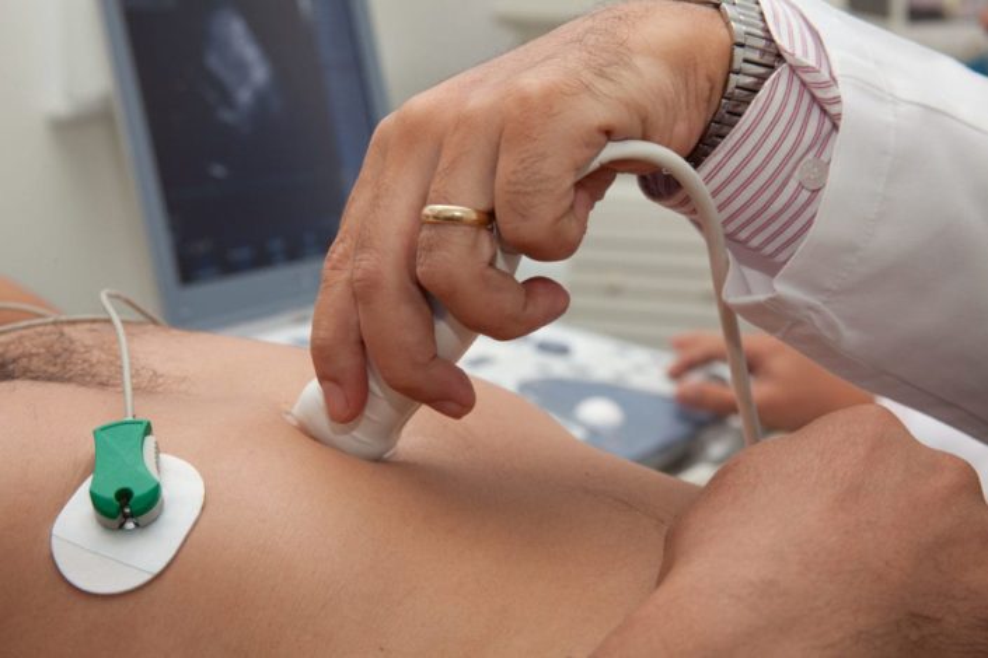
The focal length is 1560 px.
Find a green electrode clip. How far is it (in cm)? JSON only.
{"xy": [126, 475], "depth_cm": 46.9}
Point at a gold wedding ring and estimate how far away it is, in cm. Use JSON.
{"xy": [457, 216], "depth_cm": 48.5}
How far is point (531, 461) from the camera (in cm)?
57.4
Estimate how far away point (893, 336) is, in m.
0.59
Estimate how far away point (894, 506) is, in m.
0.48
